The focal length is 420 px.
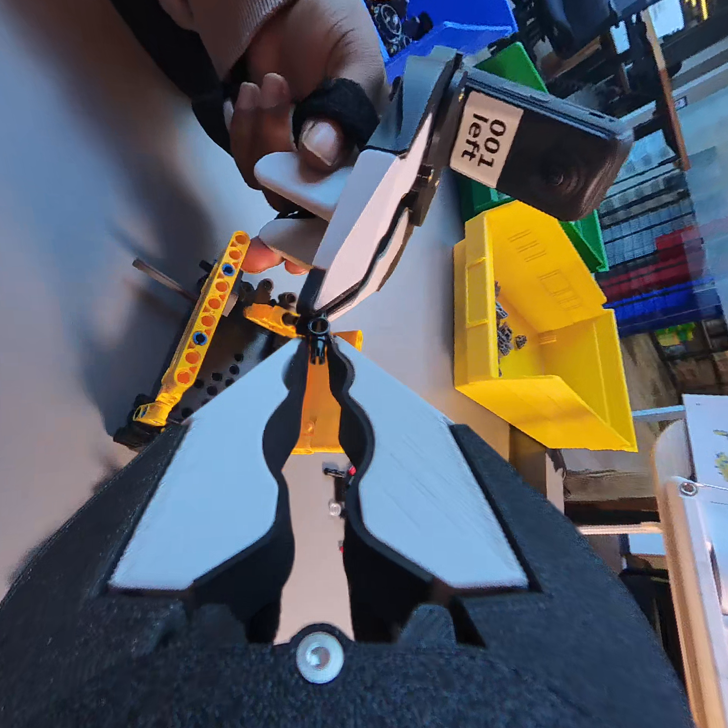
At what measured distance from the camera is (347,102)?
167mm

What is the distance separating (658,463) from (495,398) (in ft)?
0.481

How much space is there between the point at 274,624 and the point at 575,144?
288 millimetres

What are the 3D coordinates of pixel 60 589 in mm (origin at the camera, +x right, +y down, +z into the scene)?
(-45, 34, 57)

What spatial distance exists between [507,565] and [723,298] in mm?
5052

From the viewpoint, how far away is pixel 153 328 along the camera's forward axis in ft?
0.703

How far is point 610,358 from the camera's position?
2.075ft

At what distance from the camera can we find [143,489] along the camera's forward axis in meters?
0.074

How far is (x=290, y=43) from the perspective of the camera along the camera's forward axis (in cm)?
20.6

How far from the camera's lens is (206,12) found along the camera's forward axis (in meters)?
0.215

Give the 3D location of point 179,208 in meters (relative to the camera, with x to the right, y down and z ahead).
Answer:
(-0.110, -0.089, 0.244)

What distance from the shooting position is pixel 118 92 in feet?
0.757

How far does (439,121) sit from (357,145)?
0.043m

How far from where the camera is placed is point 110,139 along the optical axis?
22.1 cm

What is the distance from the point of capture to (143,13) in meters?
0.242

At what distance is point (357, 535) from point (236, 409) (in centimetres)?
4.3

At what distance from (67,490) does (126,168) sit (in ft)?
0.554

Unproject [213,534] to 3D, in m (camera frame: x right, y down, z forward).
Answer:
(-0.025, 0.029, 0.067)
